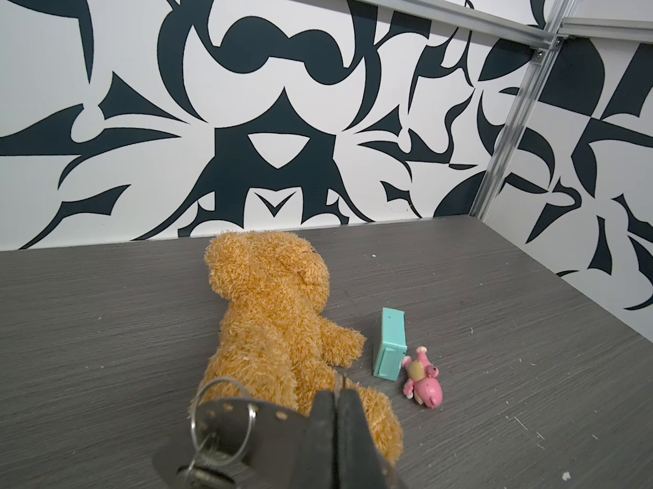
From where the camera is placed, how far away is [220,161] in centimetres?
57.8

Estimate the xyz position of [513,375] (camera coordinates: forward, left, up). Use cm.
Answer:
(45.7, -26.1, -17.0)

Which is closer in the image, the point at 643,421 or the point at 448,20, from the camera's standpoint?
the point at 643,421

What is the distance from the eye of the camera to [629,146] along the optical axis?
615mm

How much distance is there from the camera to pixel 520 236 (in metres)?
0.84

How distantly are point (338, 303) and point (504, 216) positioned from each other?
0.61 meters

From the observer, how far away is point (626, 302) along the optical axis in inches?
25.56

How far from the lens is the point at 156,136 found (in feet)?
1.70

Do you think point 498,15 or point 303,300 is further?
point 498,15

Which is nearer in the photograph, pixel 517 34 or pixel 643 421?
pixel 643 421

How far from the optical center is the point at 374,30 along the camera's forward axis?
0.56 metres

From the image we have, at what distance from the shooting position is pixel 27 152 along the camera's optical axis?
46.3cm

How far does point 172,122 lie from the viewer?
20.39 inches

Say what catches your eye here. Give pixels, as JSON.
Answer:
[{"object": "silver keyring", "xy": [223, 423]}]

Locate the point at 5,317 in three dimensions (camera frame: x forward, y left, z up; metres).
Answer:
(0.399, 0.381, -0.080)

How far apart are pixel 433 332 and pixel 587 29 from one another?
0.67 m

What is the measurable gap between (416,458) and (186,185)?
1.684 ft

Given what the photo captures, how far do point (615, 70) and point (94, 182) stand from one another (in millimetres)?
982
